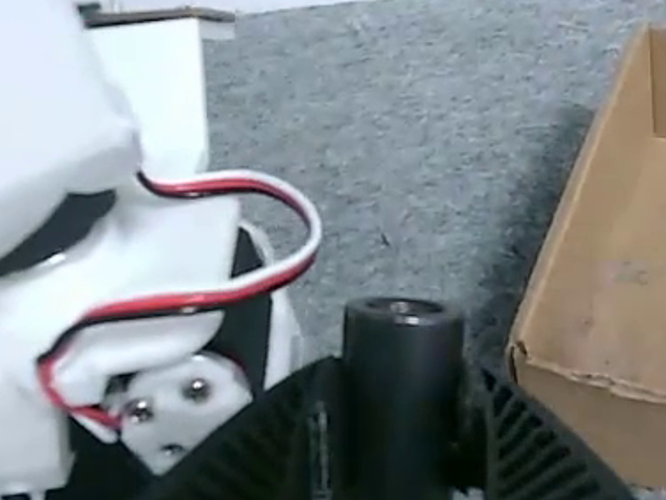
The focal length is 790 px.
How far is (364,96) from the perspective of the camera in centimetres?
37.7

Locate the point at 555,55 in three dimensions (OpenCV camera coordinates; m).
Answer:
(0.105, -0.092, 0.365)

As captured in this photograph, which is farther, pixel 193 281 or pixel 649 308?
pixel 649 308

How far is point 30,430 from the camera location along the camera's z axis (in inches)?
6.07

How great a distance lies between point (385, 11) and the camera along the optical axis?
43.6 centimetres

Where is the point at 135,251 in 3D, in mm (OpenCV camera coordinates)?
(-37, 0, 156)

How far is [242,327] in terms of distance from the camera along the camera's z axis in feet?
0.523

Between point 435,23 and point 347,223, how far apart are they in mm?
158

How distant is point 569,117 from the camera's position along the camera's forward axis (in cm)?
32.8

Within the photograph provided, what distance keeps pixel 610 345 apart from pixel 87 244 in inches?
6.16

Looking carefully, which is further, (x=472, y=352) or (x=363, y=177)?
(x=363, y=177)

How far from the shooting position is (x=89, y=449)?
0.170 meters

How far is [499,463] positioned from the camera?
0.104m

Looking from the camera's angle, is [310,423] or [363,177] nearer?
[310,423]

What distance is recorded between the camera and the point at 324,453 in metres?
0.117

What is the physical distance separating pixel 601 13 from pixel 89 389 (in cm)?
32.9

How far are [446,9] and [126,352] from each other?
0.329 metres

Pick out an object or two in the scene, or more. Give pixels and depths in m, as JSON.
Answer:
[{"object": "black cylindrical sleeve", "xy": [400, 338], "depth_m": 0.118}]
